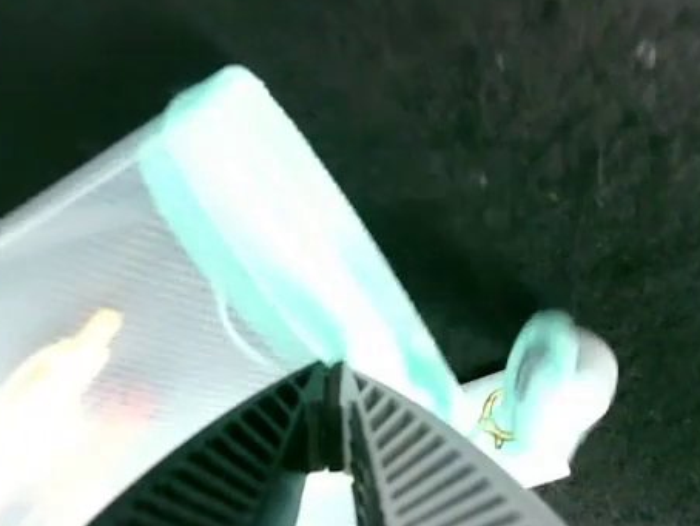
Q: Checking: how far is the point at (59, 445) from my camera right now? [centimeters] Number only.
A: 16.9
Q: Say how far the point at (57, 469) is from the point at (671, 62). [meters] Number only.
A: 0.163
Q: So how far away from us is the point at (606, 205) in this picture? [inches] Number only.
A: 5.8
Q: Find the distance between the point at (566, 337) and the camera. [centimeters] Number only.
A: 15.7
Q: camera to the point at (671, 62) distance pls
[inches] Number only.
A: 5.2
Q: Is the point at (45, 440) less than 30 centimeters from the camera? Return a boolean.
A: True
